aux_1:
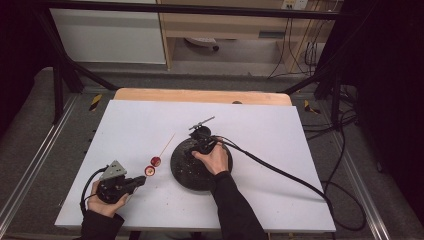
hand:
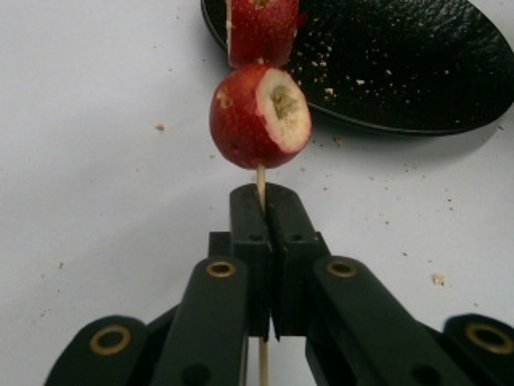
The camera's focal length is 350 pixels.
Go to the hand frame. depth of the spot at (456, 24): 26.7 cm.
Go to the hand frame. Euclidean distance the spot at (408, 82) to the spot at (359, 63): 3.3 cm.
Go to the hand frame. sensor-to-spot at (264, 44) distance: 9.4 cm.
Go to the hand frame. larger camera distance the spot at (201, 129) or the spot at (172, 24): The spot at (172, 24).
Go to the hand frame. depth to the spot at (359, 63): 23.0 cm.
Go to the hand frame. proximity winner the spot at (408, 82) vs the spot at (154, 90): The spot at (154, 90).
